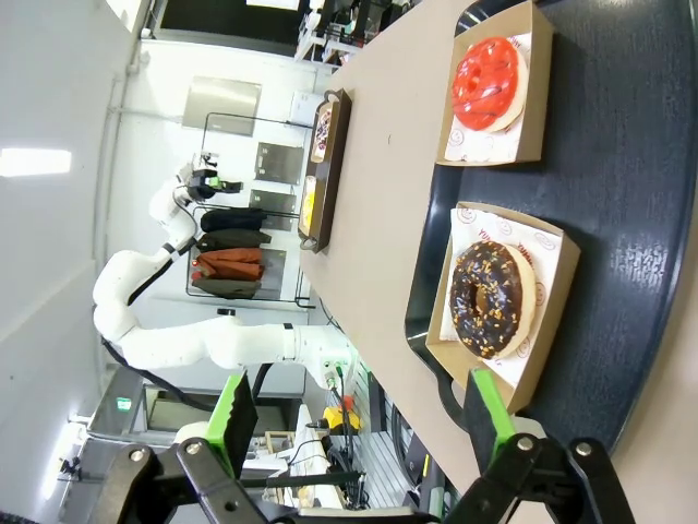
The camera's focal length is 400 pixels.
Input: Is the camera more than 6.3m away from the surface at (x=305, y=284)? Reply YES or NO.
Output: NO.
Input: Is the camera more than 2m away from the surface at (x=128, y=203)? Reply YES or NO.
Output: YES.
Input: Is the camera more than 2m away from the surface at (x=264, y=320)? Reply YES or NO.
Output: YES.
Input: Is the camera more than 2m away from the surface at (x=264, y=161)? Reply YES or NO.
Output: YES.
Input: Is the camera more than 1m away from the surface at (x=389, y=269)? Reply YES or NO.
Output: NO.
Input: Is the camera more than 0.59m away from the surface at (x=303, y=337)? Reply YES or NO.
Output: YES.
